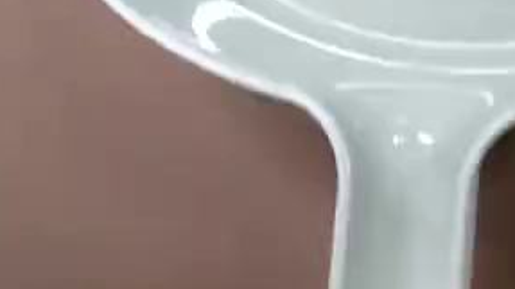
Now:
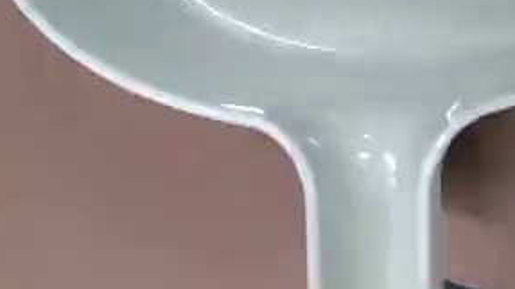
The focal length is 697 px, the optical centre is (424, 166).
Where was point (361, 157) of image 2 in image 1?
moved
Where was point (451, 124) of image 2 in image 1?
moved
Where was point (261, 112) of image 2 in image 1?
moved
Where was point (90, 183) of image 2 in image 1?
out of view
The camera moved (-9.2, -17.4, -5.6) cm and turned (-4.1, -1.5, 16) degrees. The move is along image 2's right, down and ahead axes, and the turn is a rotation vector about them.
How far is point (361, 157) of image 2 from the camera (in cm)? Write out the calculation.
In image 1: it moved, so can't triangulate
Depth by eye ~ 15.5 cm
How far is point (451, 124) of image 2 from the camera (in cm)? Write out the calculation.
In image 1: it moved, so can't triangulate
Depth by eye ~ 15.0 cm
